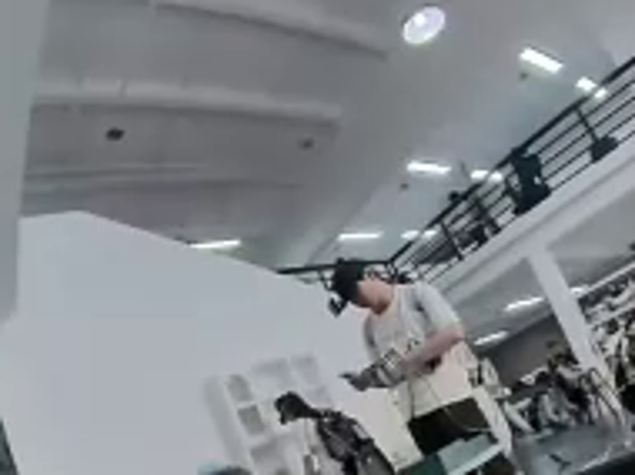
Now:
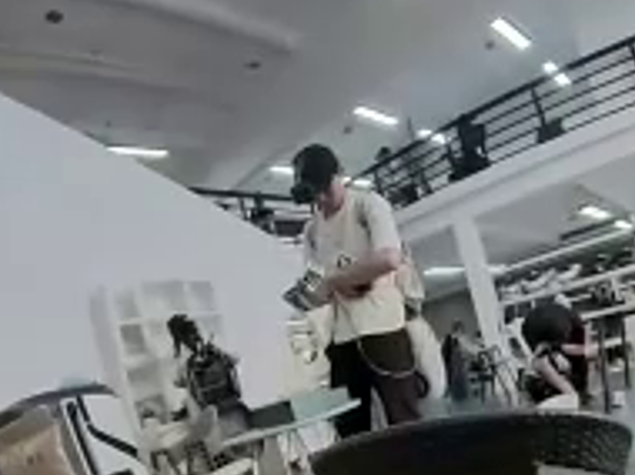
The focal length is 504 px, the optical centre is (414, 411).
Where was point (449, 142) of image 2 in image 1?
[507, 177]
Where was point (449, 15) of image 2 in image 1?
[479, 57]
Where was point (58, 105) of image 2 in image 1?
[133, 215]
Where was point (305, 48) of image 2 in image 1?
[351, 118]
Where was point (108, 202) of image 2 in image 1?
[204, 296]
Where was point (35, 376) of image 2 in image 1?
[174, 469]
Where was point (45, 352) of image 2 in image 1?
[175, 444]
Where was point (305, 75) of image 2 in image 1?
[356, 143]
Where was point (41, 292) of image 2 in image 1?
[160, 390]
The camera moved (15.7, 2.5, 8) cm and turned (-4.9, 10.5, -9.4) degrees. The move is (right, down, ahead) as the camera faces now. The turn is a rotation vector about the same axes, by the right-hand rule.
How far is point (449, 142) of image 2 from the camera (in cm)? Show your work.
Same point in image 1: (507, 177)
Lens distortion: too large to triangulate
Depth ≈ 618.3 cm
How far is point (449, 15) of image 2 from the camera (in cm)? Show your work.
Same point in image 1: (479, 57)
Lens distortion: too large to triangulate
Depth ≈ 540.6 cm
